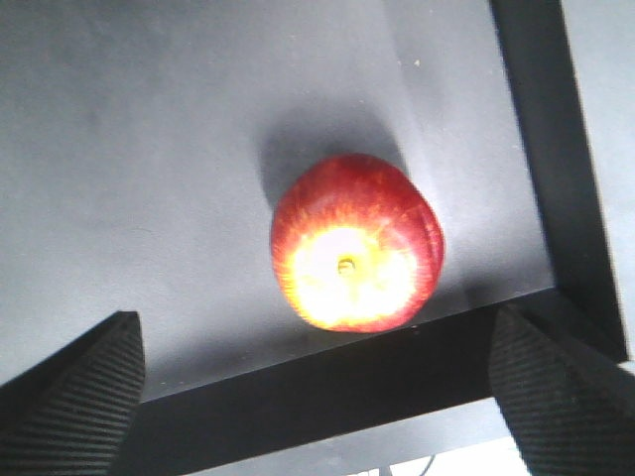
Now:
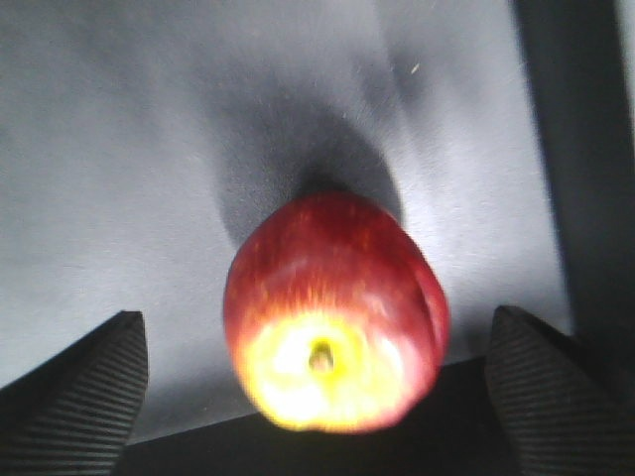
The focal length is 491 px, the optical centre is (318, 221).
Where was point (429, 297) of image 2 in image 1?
[428, 224]
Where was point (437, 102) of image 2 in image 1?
[434, 89]
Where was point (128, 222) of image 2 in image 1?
[188, 190]
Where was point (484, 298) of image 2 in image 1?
[479, 256]
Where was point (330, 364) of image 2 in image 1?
[353, 268]
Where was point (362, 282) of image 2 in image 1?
[377, 205]
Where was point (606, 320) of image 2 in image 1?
[577, 261]
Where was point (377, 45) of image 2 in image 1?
[386, 45]
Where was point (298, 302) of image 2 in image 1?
[329, 220]
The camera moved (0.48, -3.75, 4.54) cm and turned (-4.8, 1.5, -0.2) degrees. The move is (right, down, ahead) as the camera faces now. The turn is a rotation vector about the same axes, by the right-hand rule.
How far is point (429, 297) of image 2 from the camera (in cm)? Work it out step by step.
In image 1: (428, 224)
Lens distortion: small
Corrected for the turn = (428, 224) rotated by (4.8, -1.5, 0.2) degrees = (415, 183)
Shift in y = 183 − 297 = -114 px
Pixels from centre = 183 − 221 = -38 px
Depth = (focal length × move down − pixels from centre × move ahead) ÷ shift = (491 × (-3.75) − (-38) × 4.54) ÷ (-114) = (-1841.25 − (-172.52)) ÷ (-114) = -1668.73 ÷ (-114) = 14.6 cm
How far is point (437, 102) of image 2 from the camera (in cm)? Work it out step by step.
In image 1: (434, 89)
Lens distortion: small
Corrected for the turn = (434, 89) rotated by (4.8, -1.5, 0.2) degrees = (424, 45)
Shift in y = 45 − 102 = -57 px
Pixels from centre = 45 − 221 = -176 px
Depth = (focal length × move down − pixels from centre × move ahead) ÷ shift = (491 × (-3.75) − (-176) × 4.54) ÷ (-57) = (-1841.25 − (-799.04)) ÷ (-57) = -1042.21 ÷ (-57) = 18.3 cm
